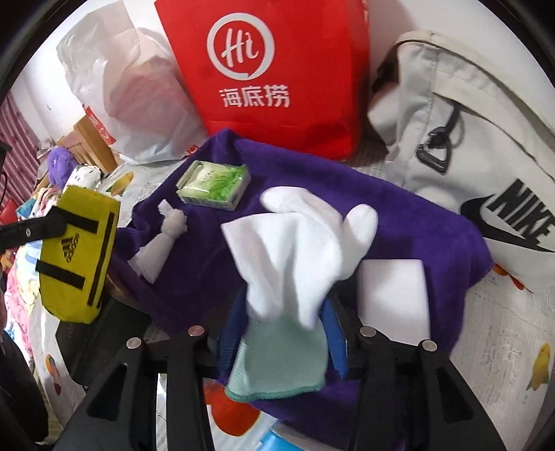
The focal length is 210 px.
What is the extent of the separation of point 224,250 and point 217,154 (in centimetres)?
13.6

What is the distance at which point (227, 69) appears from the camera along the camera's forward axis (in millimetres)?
183

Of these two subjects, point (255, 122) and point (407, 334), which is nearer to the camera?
point (407, 334)

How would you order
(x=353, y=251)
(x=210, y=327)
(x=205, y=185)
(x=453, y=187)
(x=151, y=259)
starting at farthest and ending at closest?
(x=205, y=185)
(x=151, y=259)
(x=453, y=187)
(x=353, y=251)
(x=210, y=327)

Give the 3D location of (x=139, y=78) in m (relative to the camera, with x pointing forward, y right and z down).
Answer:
(0.198, -0.211, -0.233)

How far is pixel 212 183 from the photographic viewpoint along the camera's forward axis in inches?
8.71

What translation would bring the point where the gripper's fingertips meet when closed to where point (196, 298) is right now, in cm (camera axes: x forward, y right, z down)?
(5.1, -8.0, 2.1)

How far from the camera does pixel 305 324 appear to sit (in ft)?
0.354

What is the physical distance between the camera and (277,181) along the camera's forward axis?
0.790 feet

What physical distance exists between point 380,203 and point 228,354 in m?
0.182

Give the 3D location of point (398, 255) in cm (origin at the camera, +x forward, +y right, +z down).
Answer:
(17.3, 10.6, 1.8)

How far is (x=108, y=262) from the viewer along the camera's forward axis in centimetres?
12.7

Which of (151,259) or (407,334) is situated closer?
(407,334)

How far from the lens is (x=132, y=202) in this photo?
0.933 ft

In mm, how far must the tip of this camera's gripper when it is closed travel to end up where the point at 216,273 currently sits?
88

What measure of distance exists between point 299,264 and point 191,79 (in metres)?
0.280

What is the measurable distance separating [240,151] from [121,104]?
206 mm

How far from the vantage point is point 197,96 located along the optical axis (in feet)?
0.781

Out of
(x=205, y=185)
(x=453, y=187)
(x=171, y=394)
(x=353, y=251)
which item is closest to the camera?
(x=171, y=394)

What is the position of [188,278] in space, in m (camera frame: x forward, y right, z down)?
(0.192, -0.092, 0.042)

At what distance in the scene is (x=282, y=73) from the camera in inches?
6.63

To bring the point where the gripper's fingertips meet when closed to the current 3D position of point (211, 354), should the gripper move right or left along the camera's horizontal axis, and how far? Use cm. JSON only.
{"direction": "left", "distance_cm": 2.7}

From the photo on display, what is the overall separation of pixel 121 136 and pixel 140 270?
225mm

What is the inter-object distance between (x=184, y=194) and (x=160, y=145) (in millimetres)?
139

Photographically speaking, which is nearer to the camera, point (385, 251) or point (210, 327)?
point (210, 327)

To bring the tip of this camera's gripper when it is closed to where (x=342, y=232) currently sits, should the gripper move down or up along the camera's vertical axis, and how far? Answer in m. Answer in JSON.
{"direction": "up", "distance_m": 0.038}

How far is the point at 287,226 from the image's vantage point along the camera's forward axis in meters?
0.114
